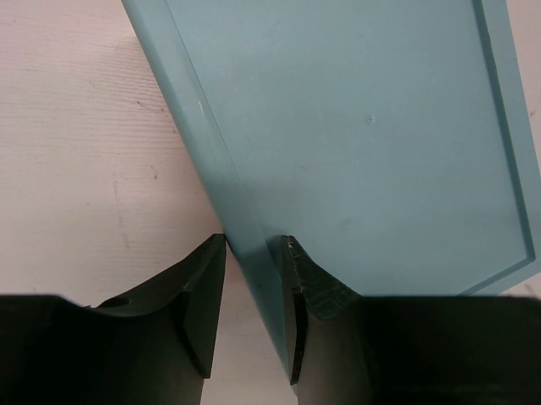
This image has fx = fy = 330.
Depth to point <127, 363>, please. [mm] Point <127, 363> sits about 54 millimetres away.
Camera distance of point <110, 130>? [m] Close to 0.261 metres.
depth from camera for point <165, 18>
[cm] It's roughly 12.3 centimetres from the lens.
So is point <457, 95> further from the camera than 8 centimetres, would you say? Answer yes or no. Yes
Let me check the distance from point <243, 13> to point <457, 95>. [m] Around 0.107 metres.
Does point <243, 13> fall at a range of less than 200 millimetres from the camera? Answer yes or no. Yes
